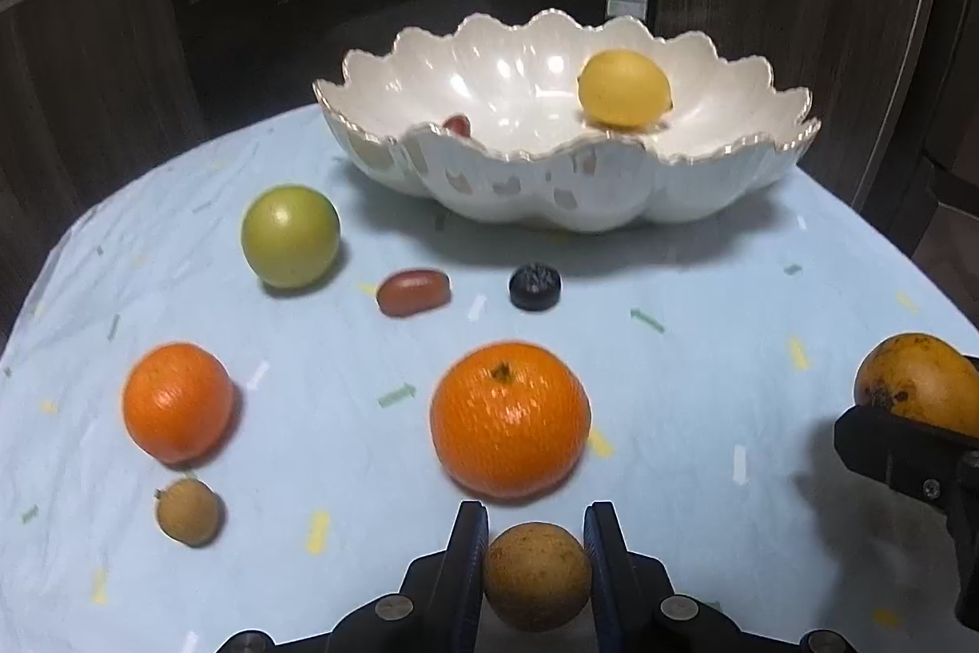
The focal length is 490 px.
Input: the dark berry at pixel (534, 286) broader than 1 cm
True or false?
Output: True
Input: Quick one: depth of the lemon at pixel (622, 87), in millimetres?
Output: About 264 mm
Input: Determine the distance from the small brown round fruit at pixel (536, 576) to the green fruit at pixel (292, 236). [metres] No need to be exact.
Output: About 0.17 m
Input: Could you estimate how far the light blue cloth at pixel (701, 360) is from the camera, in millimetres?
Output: About 183 mm
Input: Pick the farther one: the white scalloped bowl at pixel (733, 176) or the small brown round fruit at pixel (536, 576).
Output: The white scalloped bowl
